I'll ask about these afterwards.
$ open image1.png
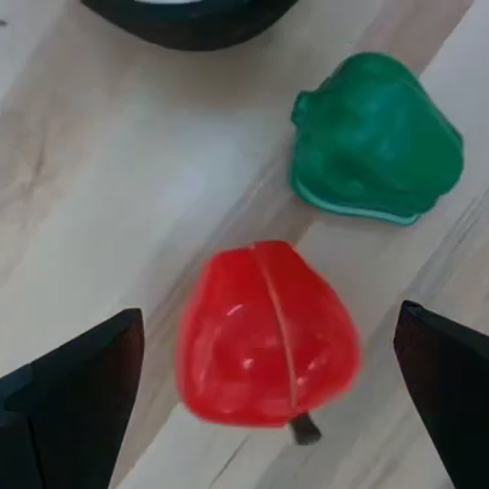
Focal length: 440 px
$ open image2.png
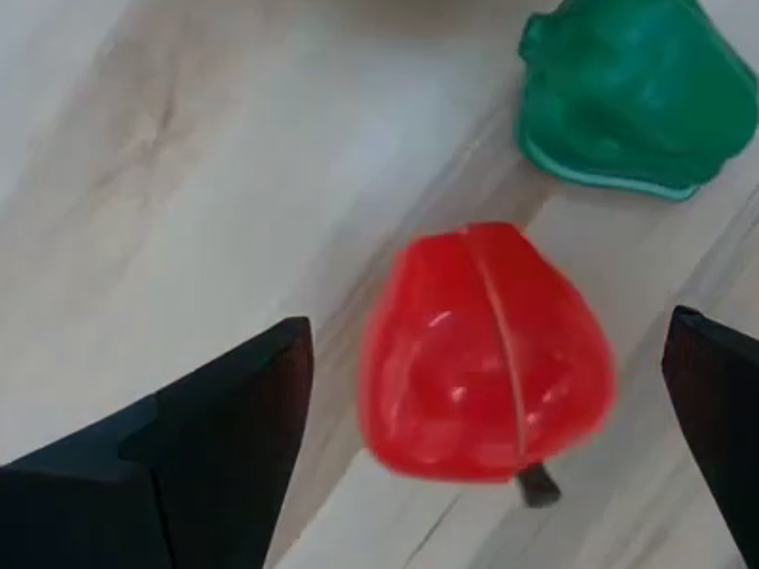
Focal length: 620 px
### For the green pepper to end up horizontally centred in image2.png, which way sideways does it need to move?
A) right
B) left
B

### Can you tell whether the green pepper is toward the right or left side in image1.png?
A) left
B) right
B

